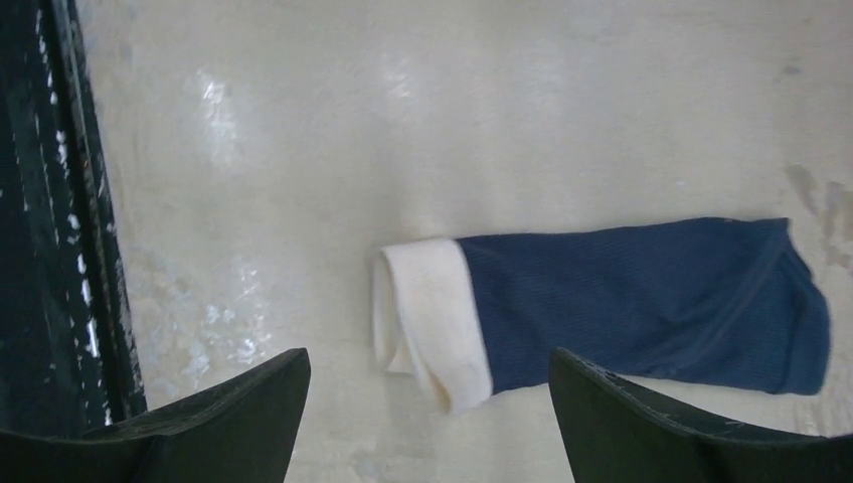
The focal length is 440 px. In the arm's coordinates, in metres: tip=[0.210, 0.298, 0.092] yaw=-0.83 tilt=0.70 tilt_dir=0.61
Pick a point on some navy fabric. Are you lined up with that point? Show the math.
Navy fabric: pixel (682, 301)
Going straight down, the gripper lands at: (412, 316)
Error right in the picture ≈ 0.139 m
Error up in the picture ≈ 0.004 m
Picture right, in the arm's axes = (cos(yaw), sin(yaw)) = (cos(-0.83), sin(-0.83)) = (0.675, -0.738)
Picture up, in the arm's axes = (-sin(yaw), cos(yaw)) = (0.738, 0.675)
Move = error right * picture right + error up * picture up = 0.139 * (0.675, -0.738) + 0.004 * (0.738, 0.675) = (0.097, -0.100) m
Target = tip + move = (0.210, 0.298) + (0.097, -0.100) = (0.307, 0.198) m
Distance to move = sqrt(0.097^2 + (-0.100)^2) = 0.139 m
Lined up (within 0.02 m)? 0.139 >= 0.02, so no
